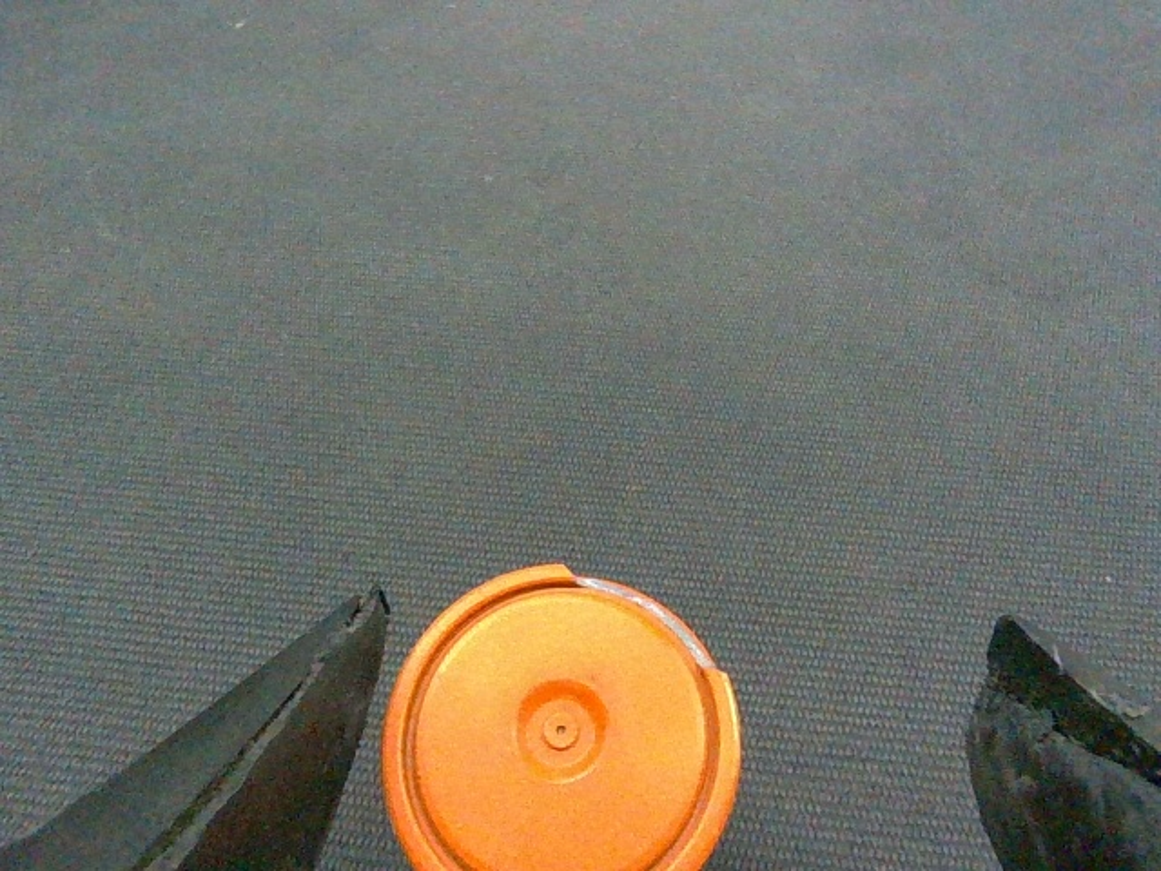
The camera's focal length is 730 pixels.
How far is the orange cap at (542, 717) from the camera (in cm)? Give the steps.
Actual size ≈ 4.5 cm
Edge pixels: (387, 717), (737, 717)
Size in the image = 737 − 387 = 350 px
Depth = focal length × actual size ÷ size in the image = 730 × 4.5 ÷ 350 = 9.4 cm
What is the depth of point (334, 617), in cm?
8.9
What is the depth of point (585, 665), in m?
0.096
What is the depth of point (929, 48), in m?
0.361
